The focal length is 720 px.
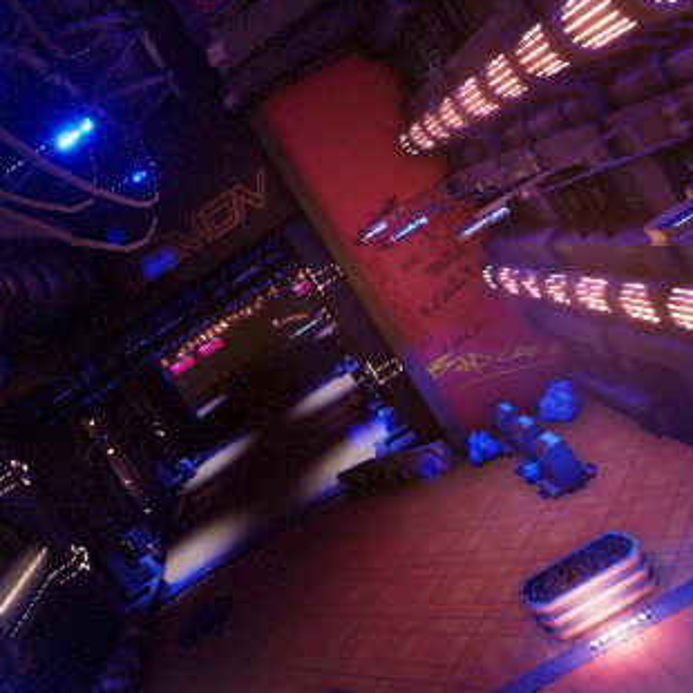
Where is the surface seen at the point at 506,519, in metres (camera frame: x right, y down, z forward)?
(3.80, 4.27, 18.49)

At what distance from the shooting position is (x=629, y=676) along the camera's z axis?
12.3 meters

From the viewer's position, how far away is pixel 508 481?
20.2 metres

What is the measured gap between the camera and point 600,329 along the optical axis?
17657 mm

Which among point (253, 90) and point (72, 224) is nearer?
point (253, 90)

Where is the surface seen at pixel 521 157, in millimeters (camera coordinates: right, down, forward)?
(3543, -3965, 15536)

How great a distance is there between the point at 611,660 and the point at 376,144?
14.6 meters

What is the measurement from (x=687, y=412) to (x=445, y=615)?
705cm

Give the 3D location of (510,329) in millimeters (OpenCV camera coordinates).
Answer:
(4808, -534, 22619)

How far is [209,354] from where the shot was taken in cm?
7350

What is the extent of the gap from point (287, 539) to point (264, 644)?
579 centimetres

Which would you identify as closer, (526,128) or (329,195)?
(526,128)

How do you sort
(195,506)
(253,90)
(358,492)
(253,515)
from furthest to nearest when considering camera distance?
(195,506) → (253,515) → (358,492) → (253,90)

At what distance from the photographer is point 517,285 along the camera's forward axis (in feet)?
62.8

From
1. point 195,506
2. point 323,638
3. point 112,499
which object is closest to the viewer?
point 323,638

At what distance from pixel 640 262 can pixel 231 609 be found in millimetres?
15688

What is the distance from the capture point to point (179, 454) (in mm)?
44183

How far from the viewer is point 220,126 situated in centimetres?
2274

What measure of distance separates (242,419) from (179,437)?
5.43 metres

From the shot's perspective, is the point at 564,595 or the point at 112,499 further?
the point at 112,499

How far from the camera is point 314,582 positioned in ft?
68.7

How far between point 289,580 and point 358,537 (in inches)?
98.2

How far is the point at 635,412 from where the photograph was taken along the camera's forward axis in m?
18.6
